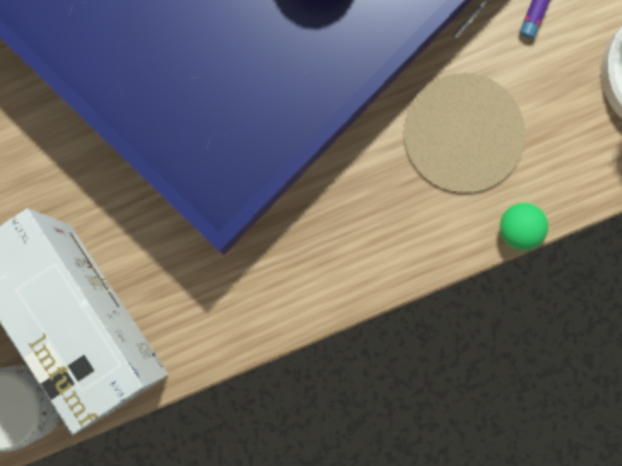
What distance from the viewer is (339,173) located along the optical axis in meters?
1.141

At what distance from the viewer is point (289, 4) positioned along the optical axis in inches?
45.12

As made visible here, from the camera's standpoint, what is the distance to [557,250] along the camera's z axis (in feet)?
6.398

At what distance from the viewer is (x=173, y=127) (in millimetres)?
1139

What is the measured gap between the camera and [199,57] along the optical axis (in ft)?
3.748

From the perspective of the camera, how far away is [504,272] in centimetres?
194.7

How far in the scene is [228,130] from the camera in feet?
3.737

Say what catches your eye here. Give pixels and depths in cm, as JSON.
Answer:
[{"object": "coaster", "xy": [463, 132], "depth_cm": 114.0}]
